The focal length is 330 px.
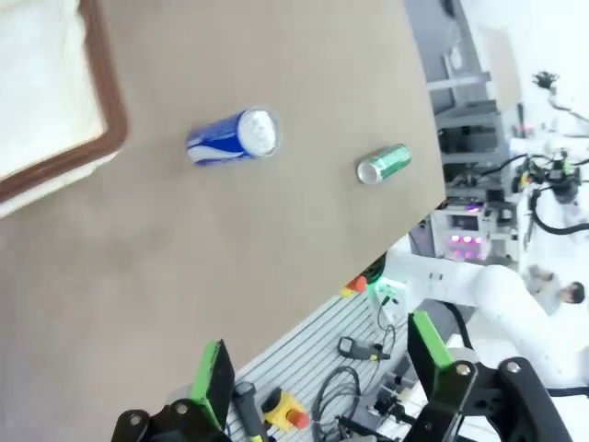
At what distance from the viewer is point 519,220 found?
7.214 feet

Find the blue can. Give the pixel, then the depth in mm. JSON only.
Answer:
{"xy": [231, 138], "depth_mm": 320}

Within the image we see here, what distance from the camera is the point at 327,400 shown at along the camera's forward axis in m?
0.825

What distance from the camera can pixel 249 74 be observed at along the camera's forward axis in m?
0.454

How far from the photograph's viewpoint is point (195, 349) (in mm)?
430

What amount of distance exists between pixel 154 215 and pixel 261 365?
44.4cm

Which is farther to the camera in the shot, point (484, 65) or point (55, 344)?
point (484, 65)

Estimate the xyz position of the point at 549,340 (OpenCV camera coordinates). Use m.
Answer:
(0.545, 0.243, 0.537)

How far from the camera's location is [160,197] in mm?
387

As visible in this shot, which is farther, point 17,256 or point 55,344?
point 55,344

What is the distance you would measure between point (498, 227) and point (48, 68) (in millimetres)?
2919

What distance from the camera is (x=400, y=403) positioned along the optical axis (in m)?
0.918

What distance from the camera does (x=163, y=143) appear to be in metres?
0.382

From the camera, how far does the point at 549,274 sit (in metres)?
2.594

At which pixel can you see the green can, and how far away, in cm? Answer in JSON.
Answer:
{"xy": [384, 164], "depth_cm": 60.5}

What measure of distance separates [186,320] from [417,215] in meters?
0.607

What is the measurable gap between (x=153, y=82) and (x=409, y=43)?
67.5 cm

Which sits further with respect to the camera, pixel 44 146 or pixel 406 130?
pixel 406 130

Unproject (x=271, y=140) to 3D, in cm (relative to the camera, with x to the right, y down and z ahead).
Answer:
(-2.5, -8.9, 33.4)
